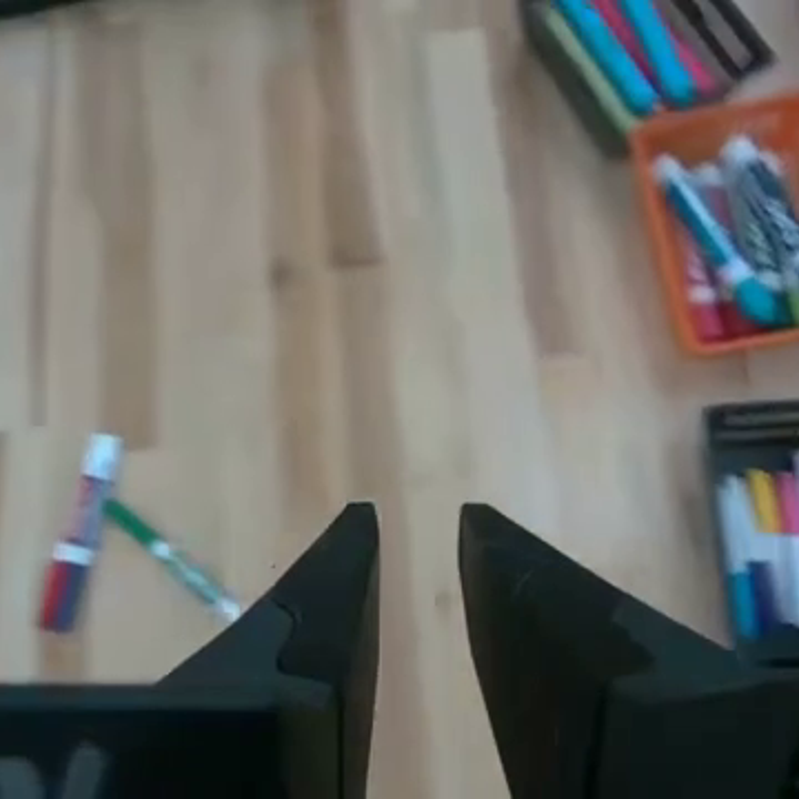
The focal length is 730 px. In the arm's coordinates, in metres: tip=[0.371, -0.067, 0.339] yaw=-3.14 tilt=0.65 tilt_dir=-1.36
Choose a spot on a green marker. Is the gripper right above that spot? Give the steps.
Green marker: at (191, 575)
Going straight down, the gripper lands at: (457, 585)
Offset right in the image ≈ -0.172 m
Offset up in the image ≈ 0.006 m
Image right, in the arm's axes = (cos(yaw), sin(yaw)) = (cos(-3.14), sin(-3.14)) = (-1.000, -0.002)
Image up, in the arm's axes = (-sin(yaw), cos(yaw)) = (0.002, -1.000)
Move = offset right × image right + offset up × image up = -0.172 × (-1.000, -0.002) + 0.006 × (0.002, -1.000) = (0.172, -0.006) m
New position = tip + move = (0.371, -0.067) + (0.172, -0.006) = (0.543, -0.073) m
Length of the move = √(0.172² + (-0.006)²) = 0.172 m
Lined up (within 0.02 m)? 0.172 ≥ 0.02, so no
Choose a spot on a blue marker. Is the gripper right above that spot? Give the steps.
Blue marker: at (757, 302)
Going straight down, the gripper lands at: (457, 585)
Offset right in the image ≈ 0.184 m
Offset up in the image ≈ 0.162 m
Image right, in the arm's axes = (cos(yaw), sin(yaw)) = (cos(-3.14), sin(-3.14)) = (-1.000, -0.002)
Image up, in the arm's axes = (-sin(yaw), cos(yaw)) = (0.002, -1.000)
Move = offset right × image right + offset up × image up = 0.184 × (-1.000, -0.002) + 0.162 × (0.002, -1.000) = (-0.184, -0.162) m
New position = tip + move = (0.371, -0.067) + (-0.184, -0.162) = (0.187, -0.229) m
Length of the move = √((-0.184)² + (-0.162)²) = 0.245 m
Lined up (within 0.02 m)? 0.245 ≥ 0.02, so no
